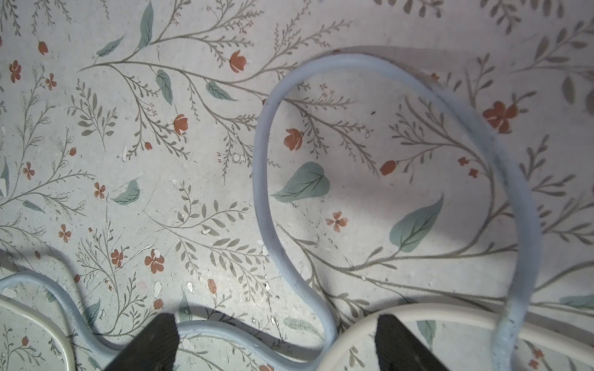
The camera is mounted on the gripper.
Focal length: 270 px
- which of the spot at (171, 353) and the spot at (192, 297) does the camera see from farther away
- the spot at (192, 297)
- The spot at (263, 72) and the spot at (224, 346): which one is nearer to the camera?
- the spot at (263, 72)
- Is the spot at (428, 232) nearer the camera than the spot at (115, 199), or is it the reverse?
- the spot at (428, 232)
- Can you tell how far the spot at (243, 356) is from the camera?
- 6.9 inches
